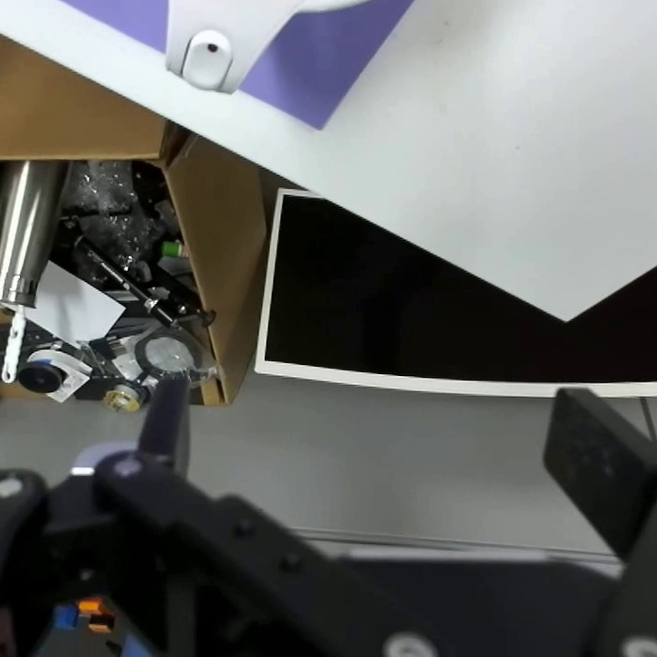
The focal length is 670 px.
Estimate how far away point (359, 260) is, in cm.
118.4
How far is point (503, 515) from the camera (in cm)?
105.8
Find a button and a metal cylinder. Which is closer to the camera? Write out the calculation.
Button: pixel (208, 59), depth ≈ 25.4 cm
Metal cylinder: pixel (27, 229), depth ≈ 89.9 cm
Depths: 25.4 < 89.9
Closer to the camera: button
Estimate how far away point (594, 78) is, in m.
0.416
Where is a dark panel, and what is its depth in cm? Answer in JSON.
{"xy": [444, 318], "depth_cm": 110.4}
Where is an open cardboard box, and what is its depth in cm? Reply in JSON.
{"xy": [225, 265], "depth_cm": 106.2}
